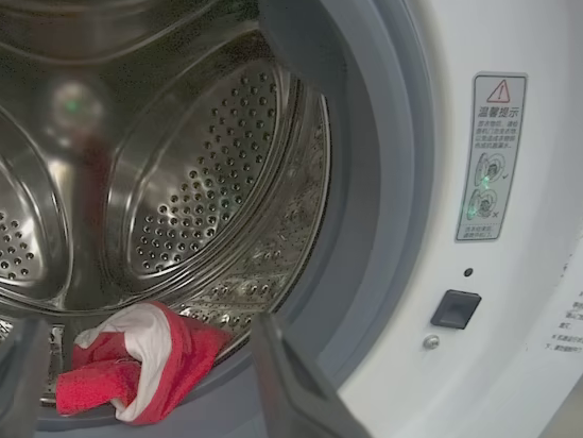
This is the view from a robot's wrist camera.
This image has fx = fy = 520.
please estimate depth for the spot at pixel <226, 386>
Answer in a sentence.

The estimated depth of the spot at pixel <226, 386> from the camera is 33cm.

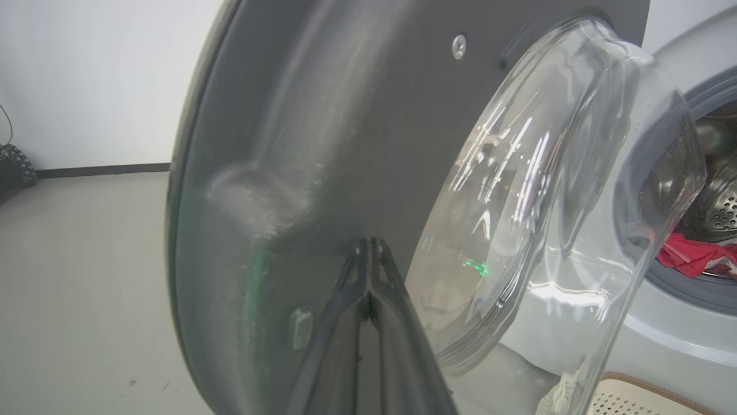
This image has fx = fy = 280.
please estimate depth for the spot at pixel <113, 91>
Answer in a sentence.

The estimated depth of the spot at pixel <113, 91> from the camera is 84cm.

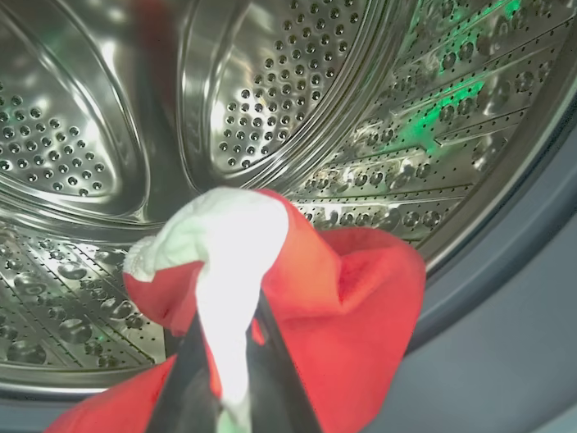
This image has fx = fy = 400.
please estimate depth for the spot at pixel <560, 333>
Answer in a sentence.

The estimated depth of the spot at pixel <560, 333> from the camera is 13cm.

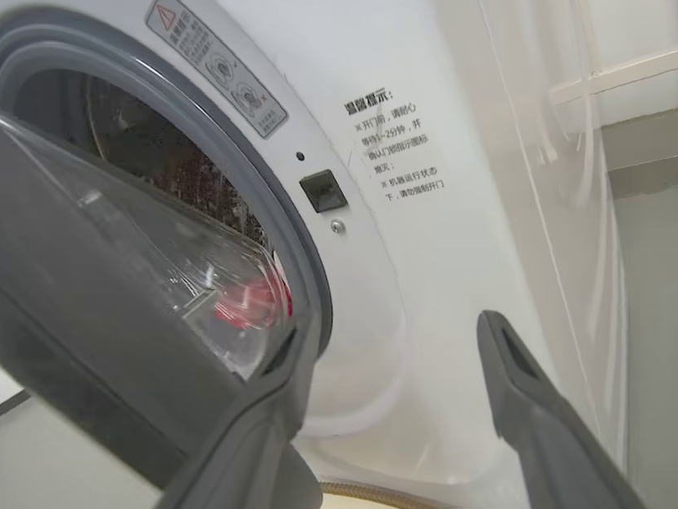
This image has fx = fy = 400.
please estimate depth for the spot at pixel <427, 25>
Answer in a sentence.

The estimated depth of the spot at pixel <427, 25> from the camera is 14cm.

